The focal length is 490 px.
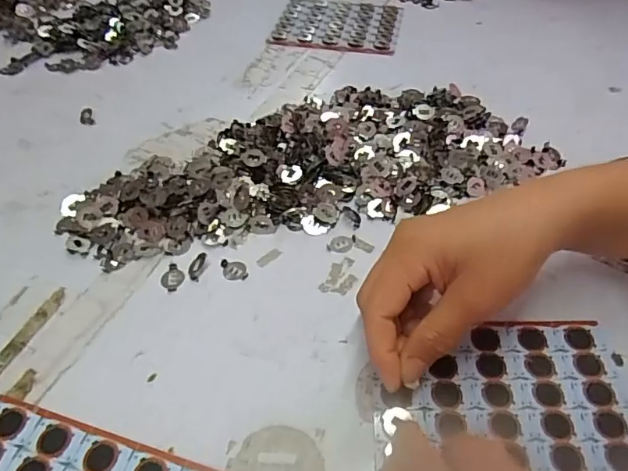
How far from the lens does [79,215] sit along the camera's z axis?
394mm

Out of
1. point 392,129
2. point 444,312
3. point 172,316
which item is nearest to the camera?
point 444,312

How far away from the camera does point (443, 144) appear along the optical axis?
1.413ft

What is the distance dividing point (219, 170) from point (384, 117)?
6.28 inches

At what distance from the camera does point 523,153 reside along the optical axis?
16.68 inches

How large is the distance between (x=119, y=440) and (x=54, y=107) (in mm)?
365

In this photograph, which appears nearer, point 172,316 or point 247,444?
point 247,444

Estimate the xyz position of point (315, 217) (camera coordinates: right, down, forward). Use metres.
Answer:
(0.002, -0.015, 0.389)

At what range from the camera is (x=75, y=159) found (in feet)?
1.496

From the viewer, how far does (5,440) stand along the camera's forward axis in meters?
0.290

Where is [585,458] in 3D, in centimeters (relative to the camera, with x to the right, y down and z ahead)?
(14.9, 12.2, 26.7)

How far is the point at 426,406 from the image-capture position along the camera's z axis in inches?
11.43

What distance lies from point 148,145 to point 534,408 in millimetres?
380

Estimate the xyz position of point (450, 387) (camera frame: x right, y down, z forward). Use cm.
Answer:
(8.3, 9.1, 29.8)

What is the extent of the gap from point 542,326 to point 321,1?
0.505m

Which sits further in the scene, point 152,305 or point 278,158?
point 278,158

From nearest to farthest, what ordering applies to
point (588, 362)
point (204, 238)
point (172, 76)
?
1. point (588, 362)
2. point (204, 238)
3. point (172, 76)

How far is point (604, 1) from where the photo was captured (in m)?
0.629

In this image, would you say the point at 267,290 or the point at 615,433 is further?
the point at 267,290

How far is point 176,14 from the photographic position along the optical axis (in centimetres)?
61.7

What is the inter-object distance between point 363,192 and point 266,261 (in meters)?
0.098

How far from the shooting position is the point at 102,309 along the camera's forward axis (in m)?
0.350

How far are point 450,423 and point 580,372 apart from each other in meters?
0.092
